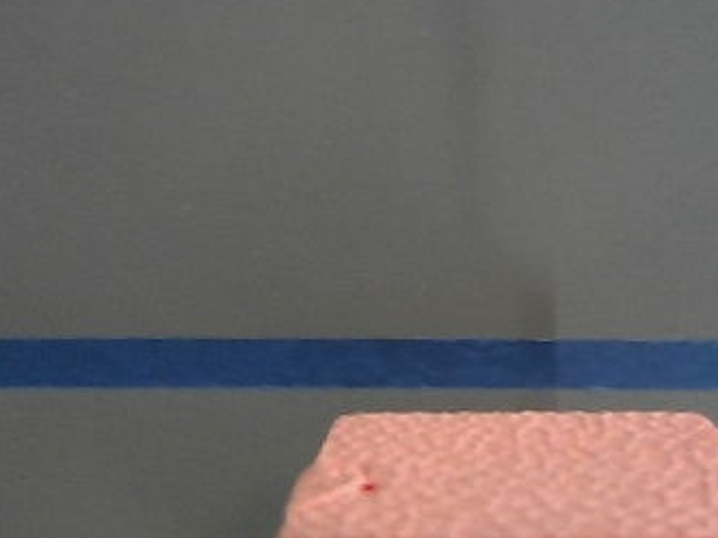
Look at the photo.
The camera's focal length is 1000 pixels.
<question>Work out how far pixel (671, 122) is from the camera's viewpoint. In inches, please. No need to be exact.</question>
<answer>The depth is 8 inches.</answer>
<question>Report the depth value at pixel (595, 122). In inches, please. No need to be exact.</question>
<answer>Depth: 8 inches.</answer>
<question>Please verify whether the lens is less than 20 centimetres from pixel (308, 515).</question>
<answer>Yep</answer>
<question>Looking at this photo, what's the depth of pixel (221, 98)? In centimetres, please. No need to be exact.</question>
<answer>Depth: 21 centimetres.</answer>
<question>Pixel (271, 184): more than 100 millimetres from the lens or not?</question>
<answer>Yep</answer>
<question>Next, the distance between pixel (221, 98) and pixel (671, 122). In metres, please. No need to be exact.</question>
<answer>The distance is about 0.09 metres.</answer>
